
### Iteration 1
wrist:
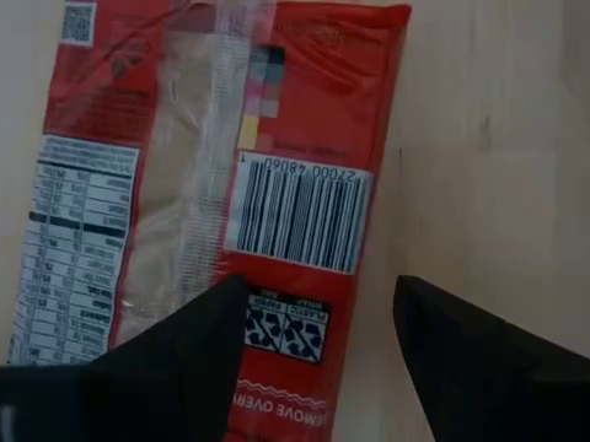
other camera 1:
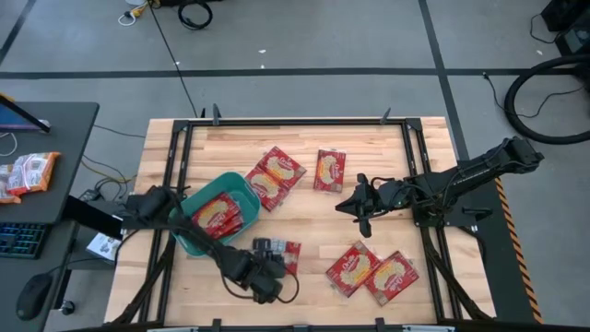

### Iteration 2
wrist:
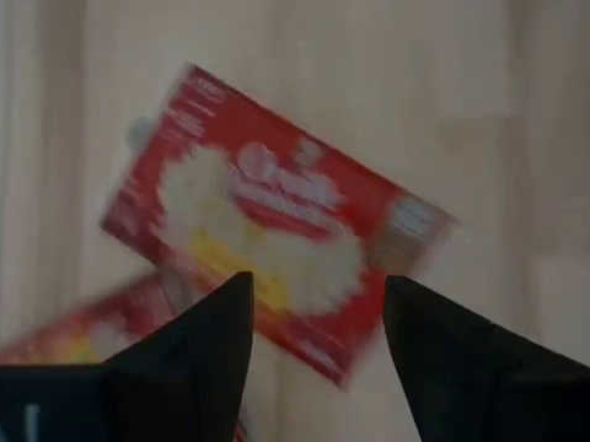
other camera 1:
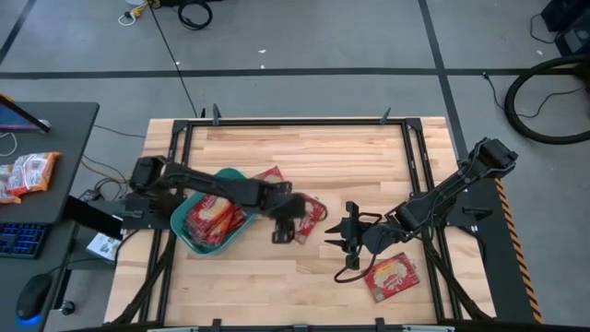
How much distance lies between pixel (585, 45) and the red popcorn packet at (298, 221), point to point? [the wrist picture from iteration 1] About 9.7 centimetres apart.
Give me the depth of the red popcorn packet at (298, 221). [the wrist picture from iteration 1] I'd estimate 10.9 centimetres.
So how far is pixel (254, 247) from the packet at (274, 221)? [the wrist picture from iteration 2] That's roughly 1.7 centimetres.
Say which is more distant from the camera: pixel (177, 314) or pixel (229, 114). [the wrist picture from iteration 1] Pixel (229, 114) is deeper.
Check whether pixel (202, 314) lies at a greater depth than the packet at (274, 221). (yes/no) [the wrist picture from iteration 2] no
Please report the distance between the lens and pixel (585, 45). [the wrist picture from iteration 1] It's about 11.5 centimetres away.
